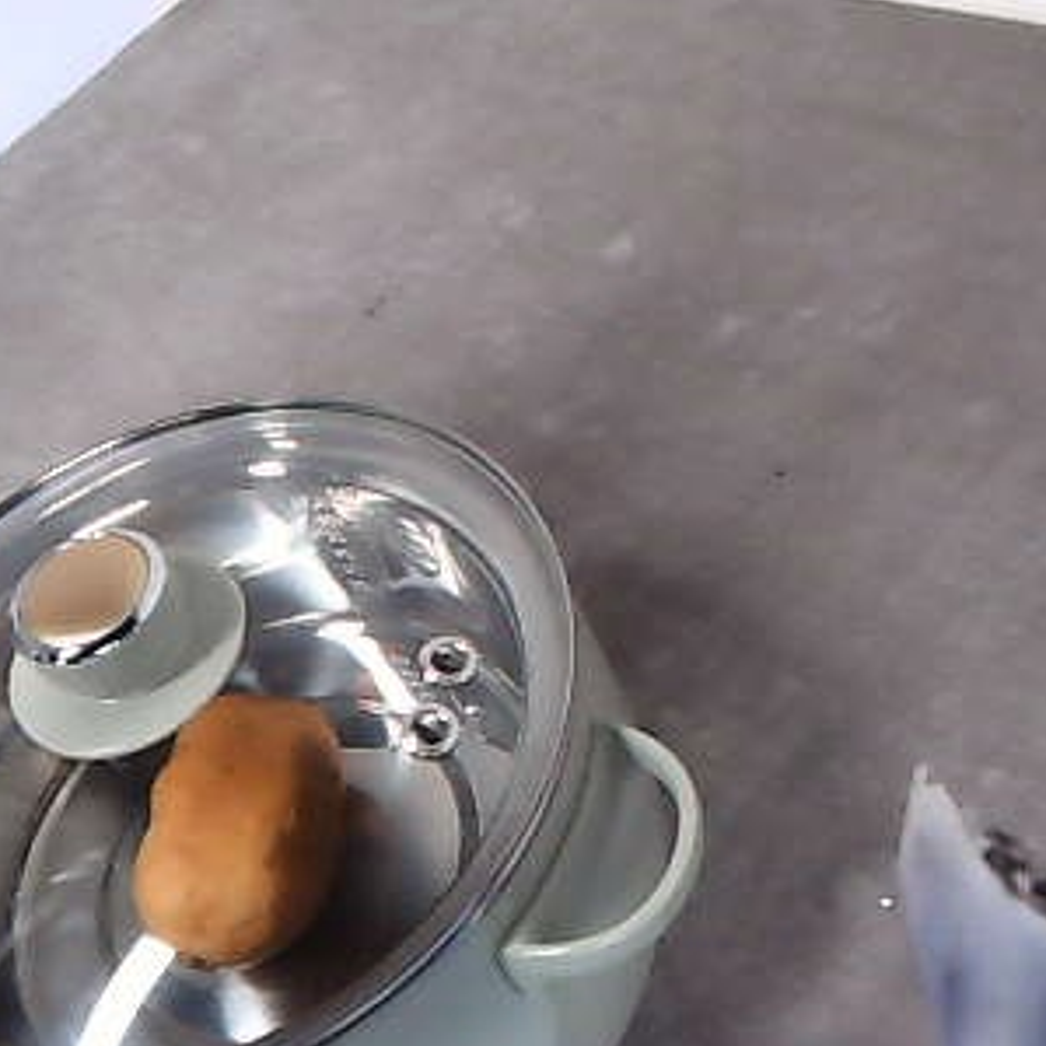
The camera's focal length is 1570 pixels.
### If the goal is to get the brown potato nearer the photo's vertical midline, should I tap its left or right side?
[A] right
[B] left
[B] left

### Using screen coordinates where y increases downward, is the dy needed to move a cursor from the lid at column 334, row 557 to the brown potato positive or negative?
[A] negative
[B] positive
[B] positive

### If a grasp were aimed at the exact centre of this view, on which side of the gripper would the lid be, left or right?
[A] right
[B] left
[B] left

